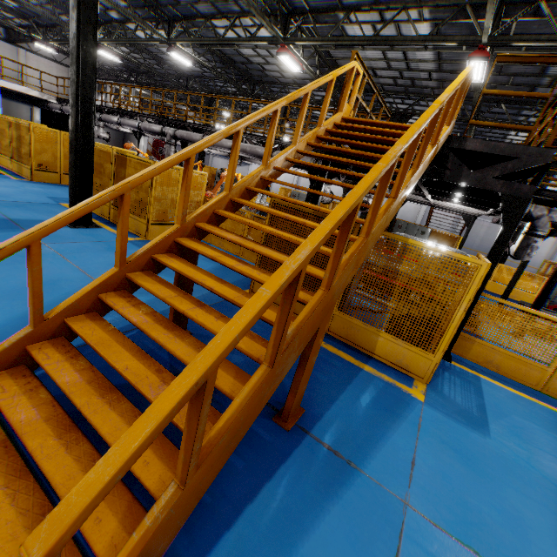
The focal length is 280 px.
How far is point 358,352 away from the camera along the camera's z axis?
524cm

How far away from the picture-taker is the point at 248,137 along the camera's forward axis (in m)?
12.3

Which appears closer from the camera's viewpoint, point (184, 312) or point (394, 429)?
point (184, 312)

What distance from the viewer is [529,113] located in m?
14.9

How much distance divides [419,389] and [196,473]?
13.5ft

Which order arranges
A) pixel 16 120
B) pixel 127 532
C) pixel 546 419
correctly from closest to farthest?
1. pixel 127 532
2. pixel 546 419
3. pixel 16 120

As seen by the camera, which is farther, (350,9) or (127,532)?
(350,9)

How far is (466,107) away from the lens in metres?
16.2

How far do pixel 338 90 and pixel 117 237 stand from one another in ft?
66.4

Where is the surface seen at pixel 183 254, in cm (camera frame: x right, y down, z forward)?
(-129, -32, 376)

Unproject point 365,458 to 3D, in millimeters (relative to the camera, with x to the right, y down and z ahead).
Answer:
(966, 2005, 3107)

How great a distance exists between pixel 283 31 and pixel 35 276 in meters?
14.0

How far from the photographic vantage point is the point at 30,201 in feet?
29.7

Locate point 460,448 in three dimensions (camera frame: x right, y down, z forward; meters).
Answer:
(2.36, 2.21, 3.61)

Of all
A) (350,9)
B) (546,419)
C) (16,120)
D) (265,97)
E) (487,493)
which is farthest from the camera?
(265,97)

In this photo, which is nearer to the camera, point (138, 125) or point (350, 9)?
point (350, 9)

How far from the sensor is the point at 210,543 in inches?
81.6

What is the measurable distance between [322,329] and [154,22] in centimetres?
2091

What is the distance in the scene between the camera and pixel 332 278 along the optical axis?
258cm

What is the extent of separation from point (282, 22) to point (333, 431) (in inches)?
641

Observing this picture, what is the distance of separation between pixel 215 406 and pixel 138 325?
1337 millimetres

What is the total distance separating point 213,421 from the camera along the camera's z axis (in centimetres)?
211

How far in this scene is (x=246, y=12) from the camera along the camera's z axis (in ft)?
41.2
